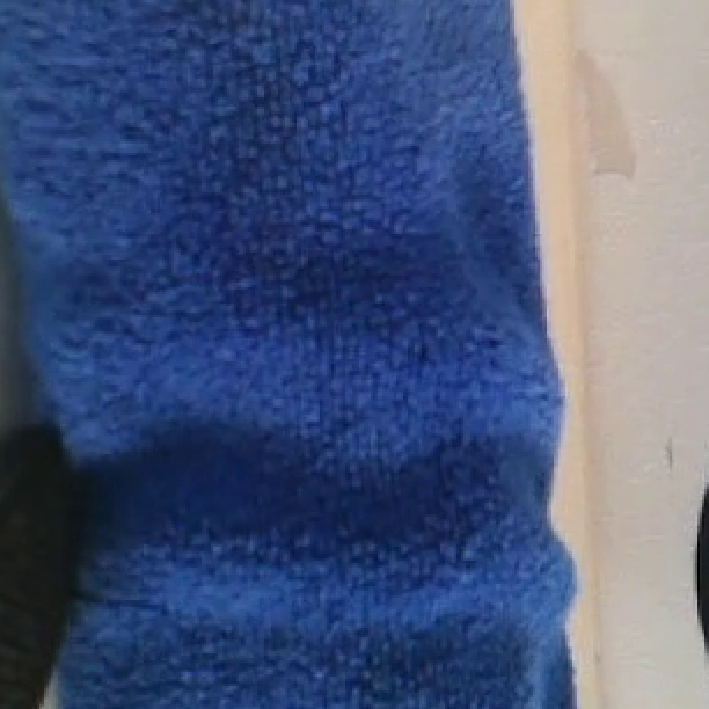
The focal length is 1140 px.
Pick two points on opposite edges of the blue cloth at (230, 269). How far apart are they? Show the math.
Actual size ≈ 5.9 cm
Edge pixels: (21, 295), (534, 233)
Apparent size = √((534 − 21)² + (295 − 233)²) = 517 px
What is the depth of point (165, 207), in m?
0.106
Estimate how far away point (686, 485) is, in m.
0.194
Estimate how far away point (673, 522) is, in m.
0.198
